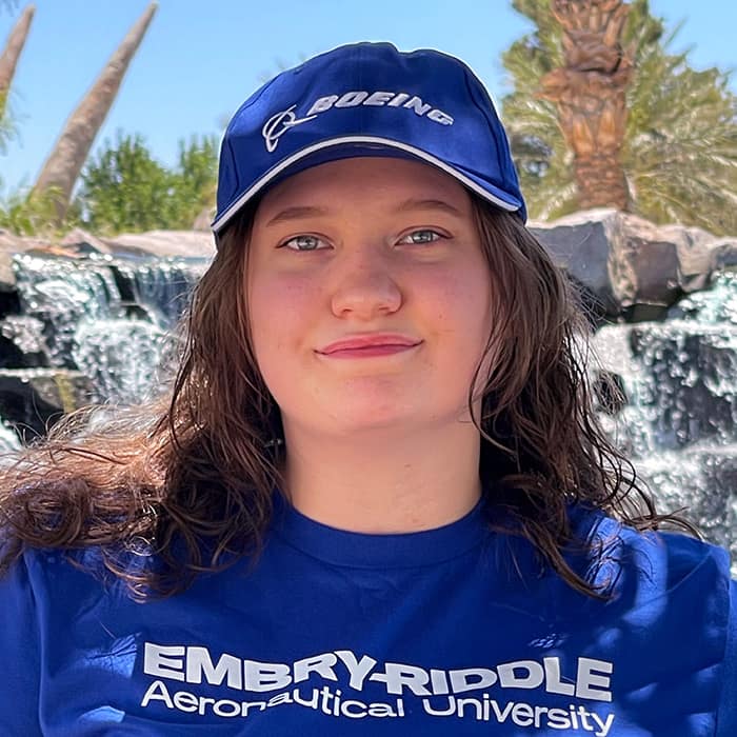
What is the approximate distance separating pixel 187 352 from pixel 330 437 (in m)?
0.39

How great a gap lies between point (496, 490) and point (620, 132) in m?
12.8

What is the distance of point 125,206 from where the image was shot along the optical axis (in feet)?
69.6

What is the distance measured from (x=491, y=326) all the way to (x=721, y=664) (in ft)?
1.83

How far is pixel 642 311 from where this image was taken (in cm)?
1065

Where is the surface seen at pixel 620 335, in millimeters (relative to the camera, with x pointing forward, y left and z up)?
(9594, -2053, 270)

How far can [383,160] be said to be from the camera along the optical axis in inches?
65.5

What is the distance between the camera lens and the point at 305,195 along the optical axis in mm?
1661

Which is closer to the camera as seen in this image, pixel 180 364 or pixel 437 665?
pixel 437 665

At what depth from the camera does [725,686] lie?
1580 mm

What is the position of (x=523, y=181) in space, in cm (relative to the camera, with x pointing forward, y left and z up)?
(2134, -281, 339)

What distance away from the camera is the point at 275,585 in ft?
5.41

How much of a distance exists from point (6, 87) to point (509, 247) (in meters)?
15.7

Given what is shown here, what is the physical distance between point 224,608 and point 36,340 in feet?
25.7

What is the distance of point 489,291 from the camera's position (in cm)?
169

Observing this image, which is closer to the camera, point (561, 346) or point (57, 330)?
point (561, 346)

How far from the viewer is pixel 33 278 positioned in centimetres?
934

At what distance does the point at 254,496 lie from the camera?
1797mm

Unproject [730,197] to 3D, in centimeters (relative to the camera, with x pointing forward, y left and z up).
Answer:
(1906, -585, 277)

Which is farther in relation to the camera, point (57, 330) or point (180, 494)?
point (57, 330)

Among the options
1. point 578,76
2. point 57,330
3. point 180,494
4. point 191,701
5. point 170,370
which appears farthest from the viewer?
point 578,76

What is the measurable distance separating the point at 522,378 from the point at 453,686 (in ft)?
1.74

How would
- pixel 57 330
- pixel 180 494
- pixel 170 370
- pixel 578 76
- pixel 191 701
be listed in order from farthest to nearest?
pixel 578 76 > pixel 57 330 > pixel 170 370 > pixel 180 494 > pixel 191 701
